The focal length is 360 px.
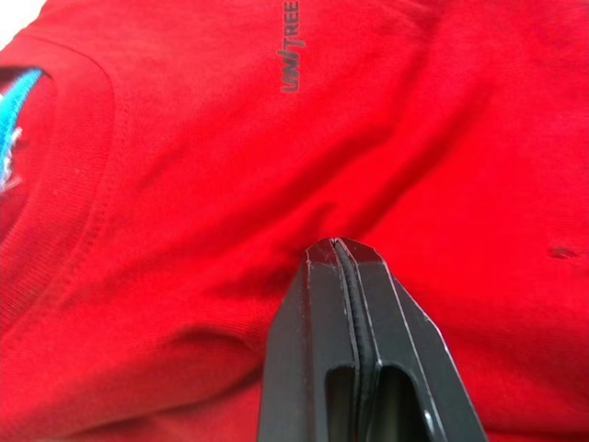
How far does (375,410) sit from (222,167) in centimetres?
6.9

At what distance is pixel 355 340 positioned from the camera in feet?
0.201

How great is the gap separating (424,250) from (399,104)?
4.5cm

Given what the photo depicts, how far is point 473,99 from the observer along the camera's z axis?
10.8cm

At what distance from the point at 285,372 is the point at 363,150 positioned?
0.218 feet

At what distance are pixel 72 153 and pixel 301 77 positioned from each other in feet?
0.225

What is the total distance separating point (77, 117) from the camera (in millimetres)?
104

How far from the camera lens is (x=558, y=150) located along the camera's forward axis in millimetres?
98

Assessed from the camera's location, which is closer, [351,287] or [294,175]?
[351,287]

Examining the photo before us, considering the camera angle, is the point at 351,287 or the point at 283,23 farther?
the point at 283,23

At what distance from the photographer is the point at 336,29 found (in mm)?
113

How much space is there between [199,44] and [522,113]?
101 millimetres

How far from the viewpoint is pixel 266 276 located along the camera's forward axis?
8.9 centimetres

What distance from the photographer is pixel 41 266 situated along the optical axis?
91 mm

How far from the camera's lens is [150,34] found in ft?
0.395

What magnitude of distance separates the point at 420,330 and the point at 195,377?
52 mm

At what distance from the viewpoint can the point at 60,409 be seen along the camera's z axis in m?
0.079

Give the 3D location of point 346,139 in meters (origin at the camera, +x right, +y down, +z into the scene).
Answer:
(0.014, -0.023, 0.102)

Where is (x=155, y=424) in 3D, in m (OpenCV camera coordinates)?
(-0.033, 0.048, 0.085)

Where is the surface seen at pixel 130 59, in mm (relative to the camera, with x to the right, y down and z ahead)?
(-52, -51, 114)
